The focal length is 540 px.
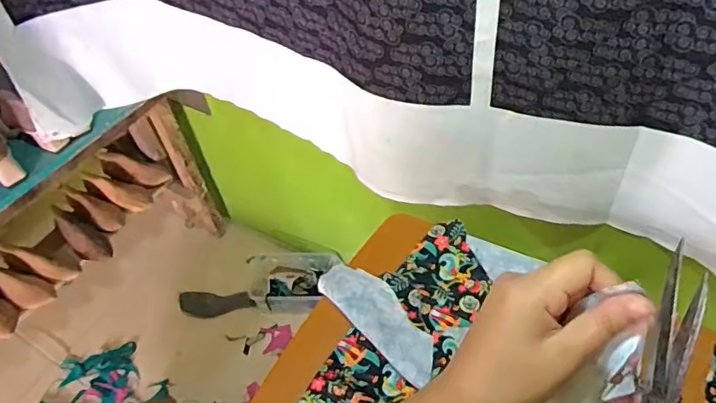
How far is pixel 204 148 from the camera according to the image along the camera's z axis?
1.486 meters

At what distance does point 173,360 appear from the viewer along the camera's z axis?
1465 mm

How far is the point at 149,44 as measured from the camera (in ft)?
4.389

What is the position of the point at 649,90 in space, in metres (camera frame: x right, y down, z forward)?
(0.388, -0.147, 0.698)

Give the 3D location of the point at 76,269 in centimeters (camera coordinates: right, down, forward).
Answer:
(-70.7, 17.2, 141.2)

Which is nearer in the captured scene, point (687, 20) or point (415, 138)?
point (687, 20)

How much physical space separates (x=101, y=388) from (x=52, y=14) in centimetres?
91.0

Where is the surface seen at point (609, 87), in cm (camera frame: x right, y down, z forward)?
(34.0, -15.4, 71.4)

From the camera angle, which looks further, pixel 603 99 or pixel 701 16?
pixel 603 99

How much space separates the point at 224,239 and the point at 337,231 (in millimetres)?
366

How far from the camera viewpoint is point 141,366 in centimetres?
146.2

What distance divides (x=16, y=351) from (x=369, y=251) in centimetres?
104.0

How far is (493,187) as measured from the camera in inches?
36.35

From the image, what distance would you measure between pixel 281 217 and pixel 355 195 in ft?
0.762

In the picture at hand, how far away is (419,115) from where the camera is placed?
0.860 meters

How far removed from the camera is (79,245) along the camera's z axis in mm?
1450

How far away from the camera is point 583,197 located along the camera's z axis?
0.881 m

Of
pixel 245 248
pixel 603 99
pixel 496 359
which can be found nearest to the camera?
pixel 496 359

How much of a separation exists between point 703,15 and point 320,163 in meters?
1.039

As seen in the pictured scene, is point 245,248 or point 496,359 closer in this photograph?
point 496,359

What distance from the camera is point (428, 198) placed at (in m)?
0.999

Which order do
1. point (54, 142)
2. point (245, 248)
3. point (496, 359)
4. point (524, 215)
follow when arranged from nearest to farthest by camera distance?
point (496, 359)
point (524, 215)
point (54, 142)
point (245, 248)

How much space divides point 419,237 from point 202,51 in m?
0.921
